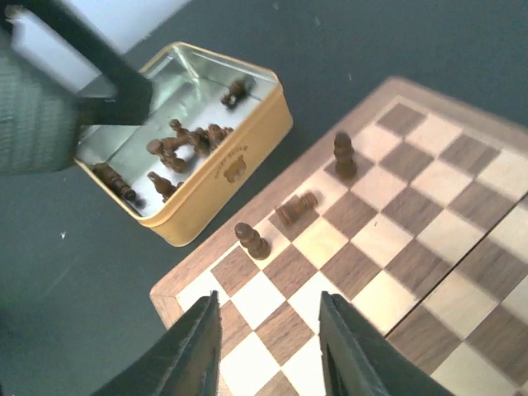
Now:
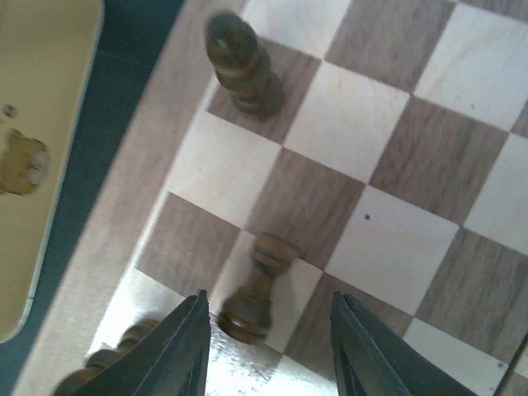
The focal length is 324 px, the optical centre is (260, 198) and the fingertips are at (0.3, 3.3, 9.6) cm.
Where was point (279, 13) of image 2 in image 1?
[365, 143]
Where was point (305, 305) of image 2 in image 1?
[336, 252]
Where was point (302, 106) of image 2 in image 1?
[362, 177]
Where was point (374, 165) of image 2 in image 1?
[385, 205]
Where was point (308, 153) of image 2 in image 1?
[359, 195]
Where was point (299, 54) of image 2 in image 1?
[367, 159]
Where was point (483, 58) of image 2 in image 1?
[441, 179]
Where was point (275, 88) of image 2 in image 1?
[353, 166]
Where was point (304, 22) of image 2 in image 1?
[373, 148]
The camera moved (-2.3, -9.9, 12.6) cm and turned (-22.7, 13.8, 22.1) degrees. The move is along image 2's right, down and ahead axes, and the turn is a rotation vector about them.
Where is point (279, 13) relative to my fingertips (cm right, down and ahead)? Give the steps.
Same point in image 1: (365, 143)
Lens distortion: small
Corrected for the turn = (365, 143) rotated by (22.7, -13.8, -22.1) degrees = (237, -26)
Parallax in x = 237 - 279 = -42 px
Pixels from centre = 237 - 260 = -23 px
Depth = (focal length · move right - pixels from centre · move ahead) / parallax = (324 · (-2.3) - (-23) · 12.6) / (-42) = (-745.2 - (-289.8)) / (-42) = -455.4 / (-42) = 10.8 cm
Right of the camera = (x - centre x) · depth / focal length = (279 - 260) · 10.8 / 324 = 0.6 cm
Down from the camera = (y - centre y) · depth / focal length = (13 - 198) · 10.8 / 324 = -6.2 cm
From the fingertips = (right, down, depth) - fingertips = (0.6, -6.2, 10.8) - (0.3, 3.3, 9.6) = (0.3, -9.5, 1.2) cm
Between the fingers? no
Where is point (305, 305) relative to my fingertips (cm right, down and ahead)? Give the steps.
Same point in image 1: (336, 252)
Lens distortion: small
Corrected for the turn = (336, 252) rotated by (22.7, -13.8, -22.1) degrees = (248, 107)
Parallax in y = 107 - 305 = -198 px
Pixels from centre = 107 - 198 = -91 px
Depth = (focal length · move down - pixels from centre · move ahead) / parallax = (324 · (-9.9) - (-91) · 12.6) / (-198) = (-3207.6 - (-1146.6)) / (-198) = -2061 / (-198) = 10.4 cm
Right of the camera = (x - centre x) · depth / focal length = (305 - 260) · 10.4 / 324 = 1.4 cm
Down from the camera = (y - centre y) · depth / focal length = (305 - 198) · 10.4 / 324 = 3.4 cm
From the fingertips = (right, down, depth) - fingertips = (1.4, 3.4, 10.4) - (0.3, 3.3, 9.6) = (1.1, 0.1, 0.8) cm
Between the fingers? maybe
